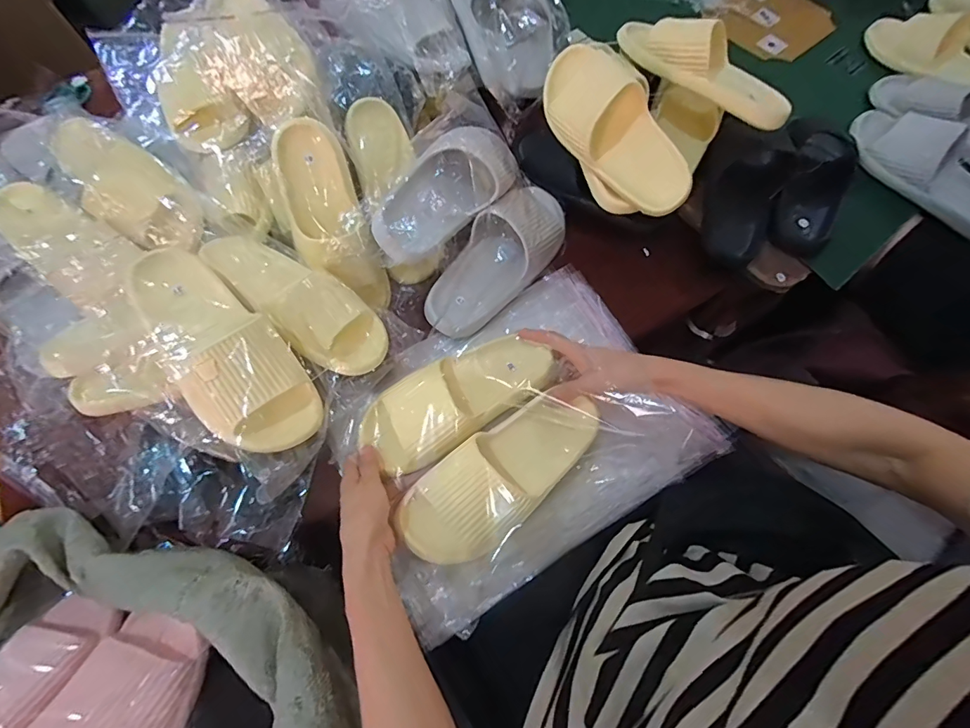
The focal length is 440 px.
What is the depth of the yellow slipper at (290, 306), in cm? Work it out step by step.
Opposite edges: (222, 237), (372, 371)
Actual size parallel to the image plane: about 23.6 cm
Apparent size = sqrt((372 - 222)^2 + (371 - 237)^2) = 201 px
Distance = focal length * actual size / apparent size = 440 * 23.6 / 201 = 51.7 cm
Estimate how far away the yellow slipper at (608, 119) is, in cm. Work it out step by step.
Opposite edges: (570, 45), (657, 216)
Actual size parallel to the image plane: about 24.8 cm
Apparent size = sqrt((657 - 570)^2 + (216 - 45)^2) = 192 px
Distance = focal length * actual size / apparent size = 440 * 24.8 / 192 = 56.8 cm
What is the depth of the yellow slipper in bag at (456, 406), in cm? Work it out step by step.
Opposite edges: (378, 453), (540, 345)
Actual size parallel to the image plane: about 22.7 cm
Apparent size = sqrt((540 - 378)^2 + (453 - 345)^2) = 195 px
Distance = focal length * actual size / apparent size = 440 * 22.7 / 195 = 51.2 cm
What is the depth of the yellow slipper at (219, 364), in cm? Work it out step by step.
Opposite edges: (147, 252), (294, 446)
Actual size parallel to the image plane: about 24.6 cm
Apparent size = sqrt((294 - 147)^2 + (446 - 252)^2) = 243 px
Distance = focal length * actual size / apparent size = 440 * 24.6 / 243 = 44.5 cm
